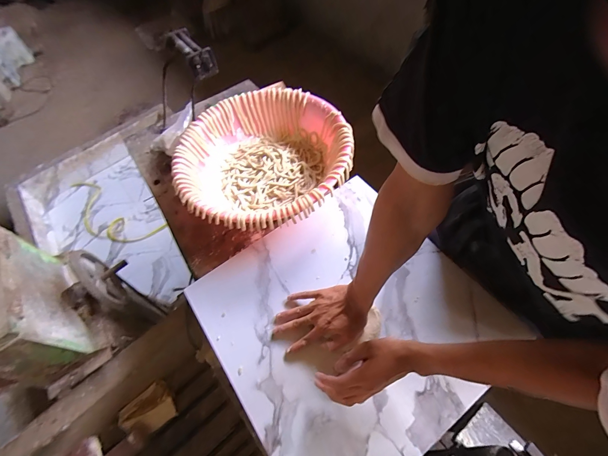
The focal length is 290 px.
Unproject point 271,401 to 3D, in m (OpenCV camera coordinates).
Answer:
(-0.057, 0.306, 0.519)

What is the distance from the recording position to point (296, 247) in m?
0.67

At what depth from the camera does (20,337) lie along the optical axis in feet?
1.94

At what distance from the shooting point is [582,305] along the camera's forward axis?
0.800ft

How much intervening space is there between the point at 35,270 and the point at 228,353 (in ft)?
1.96

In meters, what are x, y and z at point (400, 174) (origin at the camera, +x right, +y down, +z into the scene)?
(0.109, -0.061, 0.334)

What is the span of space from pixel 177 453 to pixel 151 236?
123.8 cm

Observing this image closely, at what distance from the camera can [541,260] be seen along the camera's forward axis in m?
0.25

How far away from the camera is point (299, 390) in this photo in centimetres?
52.5

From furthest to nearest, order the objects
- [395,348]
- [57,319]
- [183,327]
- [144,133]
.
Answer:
[144,133] > [183,327] > [57,319] > [395,348]

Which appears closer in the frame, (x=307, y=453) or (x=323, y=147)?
(x=307, y=453)

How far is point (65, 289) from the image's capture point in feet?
2.74

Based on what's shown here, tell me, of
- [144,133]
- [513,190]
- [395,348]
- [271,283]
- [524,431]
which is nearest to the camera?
[513,190]

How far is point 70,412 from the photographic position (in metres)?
0.74

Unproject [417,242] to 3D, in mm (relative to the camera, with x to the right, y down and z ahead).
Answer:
(149, 19, 385)

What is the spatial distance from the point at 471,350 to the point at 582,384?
11.2 cm

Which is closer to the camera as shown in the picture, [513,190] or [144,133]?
[513,190]

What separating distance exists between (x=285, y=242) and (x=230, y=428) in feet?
1.89

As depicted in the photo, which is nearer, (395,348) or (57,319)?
(395,348)

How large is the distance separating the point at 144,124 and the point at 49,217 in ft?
2.80

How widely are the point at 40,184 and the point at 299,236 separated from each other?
2153 millimetres

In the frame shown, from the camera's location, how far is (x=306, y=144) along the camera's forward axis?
2.725 ft

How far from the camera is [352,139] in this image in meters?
0.68
